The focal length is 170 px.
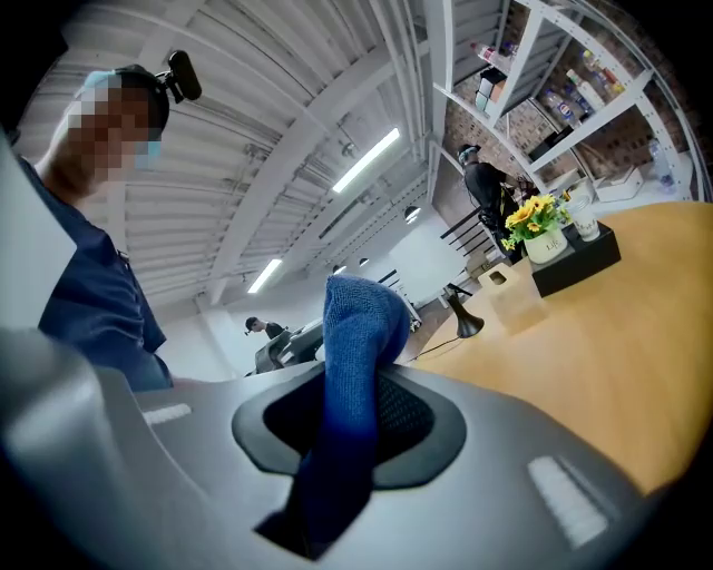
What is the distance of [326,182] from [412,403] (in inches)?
129.83

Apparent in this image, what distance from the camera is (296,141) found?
1.466m

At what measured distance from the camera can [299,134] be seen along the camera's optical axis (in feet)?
4.641

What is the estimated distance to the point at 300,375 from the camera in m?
0.077

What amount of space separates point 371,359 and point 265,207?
8.013 ft

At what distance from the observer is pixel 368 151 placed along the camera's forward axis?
1.865 meters

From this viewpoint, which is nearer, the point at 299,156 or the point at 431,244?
the point at 431,244

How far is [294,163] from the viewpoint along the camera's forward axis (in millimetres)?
1632

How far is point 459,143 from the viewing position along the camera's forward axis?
197.6cm

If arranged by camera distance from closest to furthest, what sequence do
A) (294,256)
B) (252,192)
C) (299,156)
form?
(299,156)
(252,192)
(294,256)

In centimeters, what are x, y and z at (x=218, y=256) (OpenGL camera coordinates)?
(-246.8, 43.6, -259.4)

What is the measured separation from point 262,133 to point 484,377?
240.3cm

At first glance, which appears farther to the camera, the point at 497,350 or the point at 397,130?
the point at 397,130

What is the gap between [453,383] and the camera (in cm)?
6.6

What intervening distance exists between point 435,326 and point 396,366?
2.353 meters

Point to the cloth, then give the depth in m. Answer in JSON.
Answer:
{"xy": [359, 356], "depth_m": 0.082}

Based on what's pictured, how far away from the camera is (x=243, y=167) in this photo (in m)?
1.550

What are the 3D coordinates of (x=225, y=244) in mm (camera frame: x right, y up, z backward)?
(-2155, 607, -2409)
